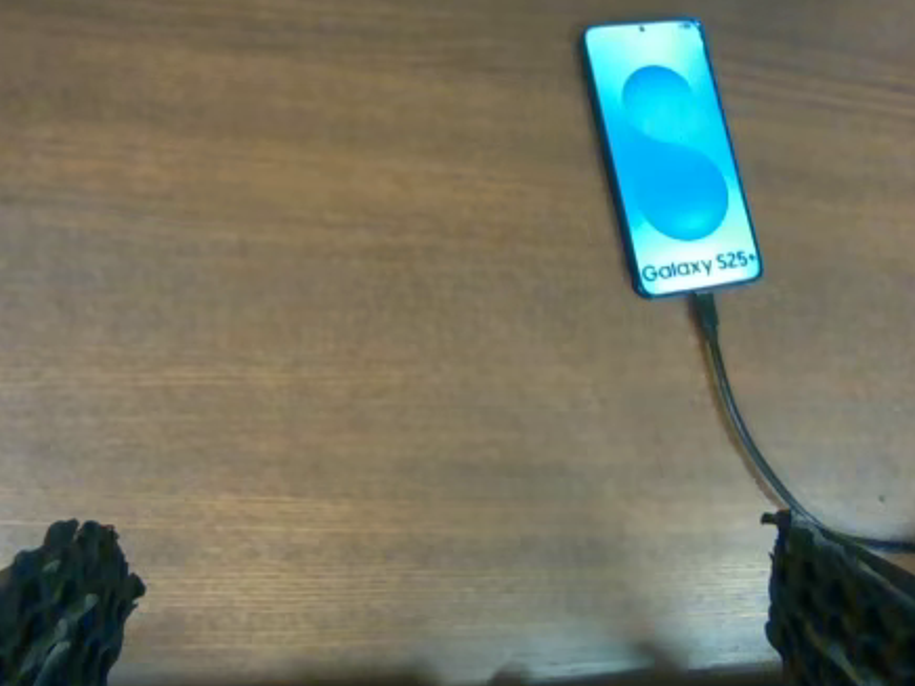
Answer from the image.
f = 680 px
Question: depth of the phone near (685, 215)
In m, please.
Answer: 0.371 metres

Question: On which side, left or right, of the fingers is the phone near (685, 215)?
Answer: right

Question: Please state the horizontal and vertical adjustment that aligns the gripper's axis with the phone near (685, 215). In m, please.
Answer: right 0.126 metres / down 0.040 metres

